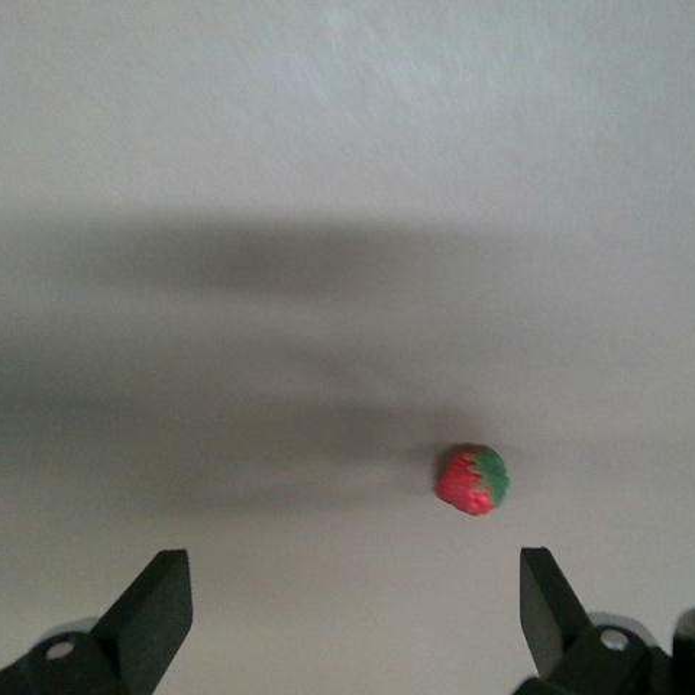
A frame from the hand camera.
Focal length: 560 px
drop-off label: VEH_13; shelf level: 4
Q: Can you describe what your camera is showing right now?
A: A red strawberry-like object with a green top sits on a plain pale surface, with two dark gripper fingers at the bottom edge and soft shadows across the surface.
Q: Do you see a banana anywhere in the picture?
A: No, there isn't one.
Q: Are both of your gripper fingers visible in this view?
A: Yes, both dark fingers can be seen.
Q: what depth is the small red berry at (471,481) at
Round it.
A: Close to 27 centimeters.
Q: 5 centimeters: is the small red berry at (471,481) wider than that? Reply YES or NO.
A: NO
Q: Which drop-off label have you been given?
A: The drop-off label is VEH_13.
